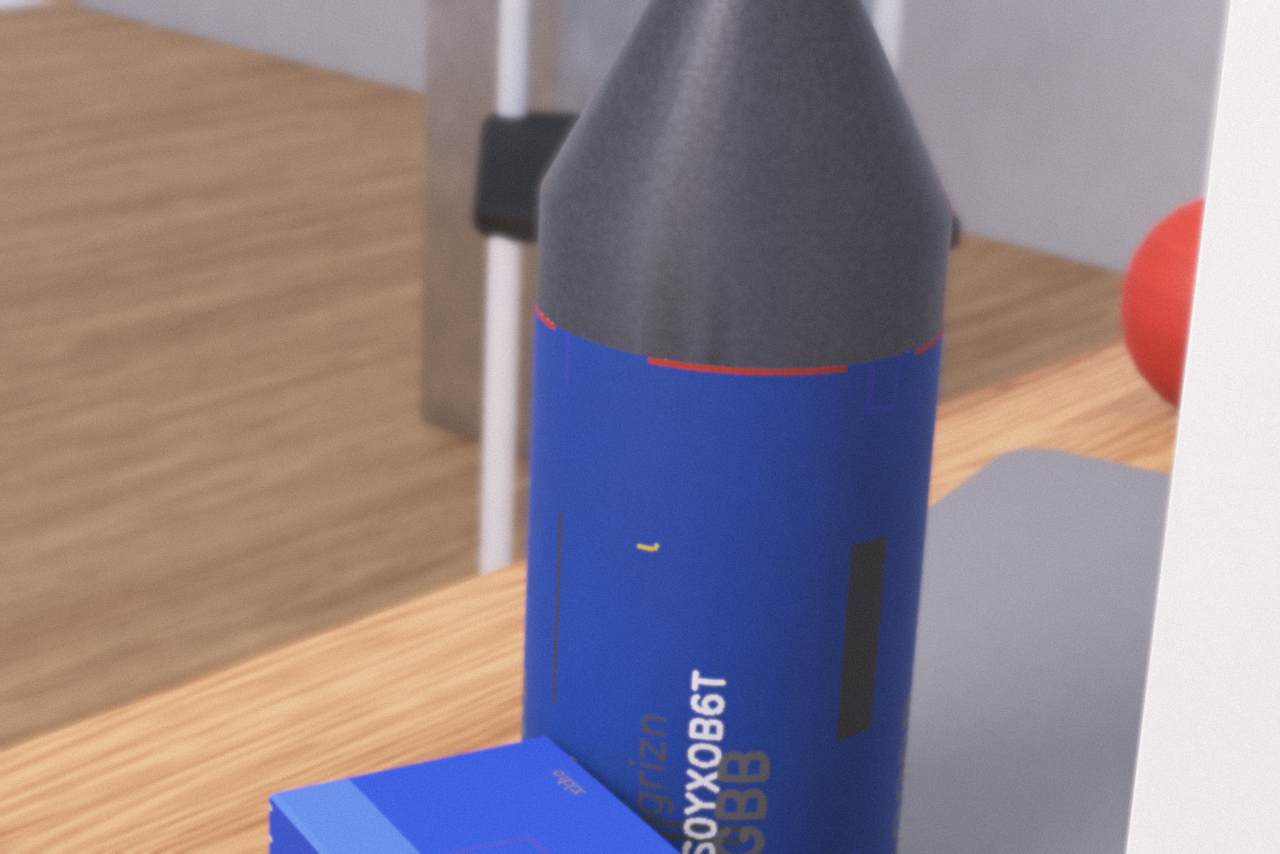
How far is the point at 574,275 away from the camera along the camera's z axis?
1.170 ft

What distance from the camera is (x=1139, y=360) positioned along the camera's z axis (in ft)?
2.106

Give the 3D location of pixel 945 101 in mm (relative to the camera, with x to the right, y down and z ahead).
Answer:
(486, -518, 4034)

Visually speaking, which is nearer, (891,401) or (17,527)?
(891,401)

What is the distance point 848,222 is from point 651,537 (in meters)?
0.053

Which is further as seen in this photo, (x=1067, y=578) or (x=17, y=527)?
(x=17, y=527)

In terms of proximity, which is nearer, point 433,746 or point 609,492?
point 609,492

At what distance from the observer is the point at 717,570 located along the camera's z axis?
0.358 metres

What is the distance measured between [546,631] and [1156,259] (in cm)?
30.1

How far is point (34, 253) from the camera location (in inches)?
145.58

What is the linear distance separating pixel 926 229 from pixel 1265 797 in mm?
121

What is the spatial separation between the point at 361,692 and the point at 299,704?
0.49 inches

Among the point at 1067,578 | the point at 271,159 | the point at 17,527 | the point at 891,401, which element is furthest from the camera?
the point at 271,159

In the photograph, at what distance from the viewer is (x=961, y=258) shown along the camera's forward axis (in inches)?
153.70

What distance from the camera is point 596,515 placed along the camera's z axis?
1.192 ft

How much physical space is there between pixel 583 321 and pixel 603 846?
0.240ft

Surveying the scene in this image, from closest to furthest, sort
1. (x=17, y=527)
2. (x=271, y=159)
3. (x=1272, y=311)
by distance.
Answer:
(x=1272, y=311)
(x=17, y=527)
(x=271, y=159)

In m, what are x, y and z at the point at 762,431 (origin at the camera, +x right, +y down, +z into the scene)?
(0.017, 0.001, 0.351)

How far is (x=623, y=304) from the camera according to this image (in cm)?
35.1

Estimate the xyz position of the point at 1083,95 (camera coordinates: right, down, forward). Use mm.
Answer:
(674, -504, 3855)

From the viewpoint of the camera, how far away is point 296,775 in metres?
0.445

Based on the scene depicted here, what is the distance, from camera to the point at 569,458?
1.198 feet

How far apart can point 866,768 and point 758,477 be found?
54 mm
